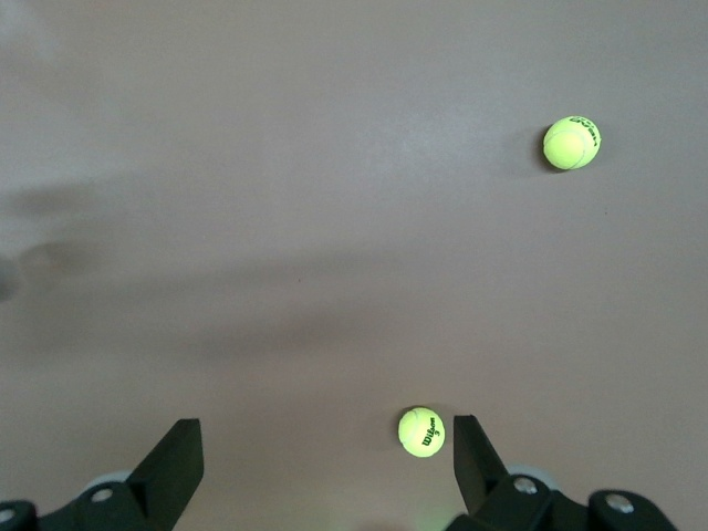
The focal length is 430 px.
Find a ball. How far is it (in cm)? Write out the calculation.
Position in the image: (571, 141)
Endpoints: (553, 124), (590, 161)
Size in pixels = sqrt((590 - 553)**2 + (161 - 124)**2) = 52 px
Actual size ~ 6.5 cm
Distance = focal length * actual size / size in pixels = 430 * 6.5 / 52 = 53.8 cm
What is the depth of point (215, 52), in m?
0.577
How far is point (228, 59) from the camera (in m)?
0.578
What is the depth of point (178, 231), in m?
0.626
